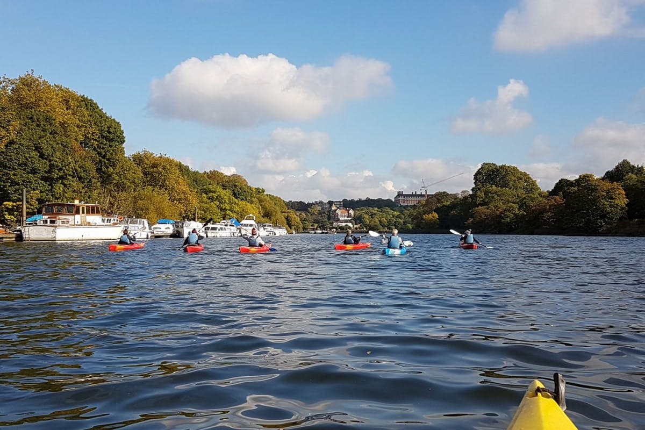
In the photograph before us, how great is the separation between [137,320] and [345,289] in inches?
266

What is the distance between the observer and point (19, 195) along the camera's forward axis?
49844mm

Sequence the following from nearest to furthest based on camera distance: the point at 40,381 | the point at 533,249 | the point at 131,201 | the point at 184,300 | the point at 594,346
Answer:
the point at 40,381, the point at 594,346, the point at 184,300, the point at 533,249, the point at 131,201

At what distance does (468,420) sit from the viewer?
4.80 metres

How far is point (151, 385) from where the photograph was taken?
19.1 ft

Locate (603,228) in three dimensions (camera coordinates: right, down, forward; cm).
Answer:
(4412, 206, 7981)

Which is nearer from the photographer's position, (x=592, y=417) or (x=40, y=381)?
(x=592, y=417)

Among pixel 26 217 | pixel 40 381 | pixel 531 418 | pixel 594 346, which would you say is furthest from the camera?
pixel 26 217

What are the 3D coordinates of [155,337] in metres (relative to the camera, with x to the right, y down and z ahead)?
(-2.79, 2.04, 8.49)

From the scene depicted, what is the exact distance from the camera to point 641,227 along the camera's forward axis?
7475 centimetres

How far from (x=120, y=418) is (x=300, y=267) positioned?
19156 millimetres

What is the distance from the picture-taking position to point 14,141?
48.6m

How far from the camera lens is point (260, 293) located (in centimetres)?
1421

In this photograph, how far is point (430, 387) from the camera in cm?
579

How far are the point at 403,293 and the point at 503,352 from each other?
6744mm

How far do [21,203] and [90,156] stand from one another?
12453mm

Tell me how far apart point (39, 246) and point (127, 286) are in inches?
1104

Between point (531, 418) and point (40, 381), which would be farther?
point (40, 381)

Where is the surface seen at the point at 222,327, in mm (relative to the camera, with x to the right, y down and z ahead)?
(-1832, 2058, 9305)

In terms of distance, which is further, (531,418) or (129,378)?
(129,378)

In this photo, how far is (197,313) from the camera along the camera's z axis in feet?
35.8

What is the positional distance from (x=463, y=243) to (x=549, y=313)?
28845 millimetres

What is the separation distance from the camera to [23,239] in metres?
47.5
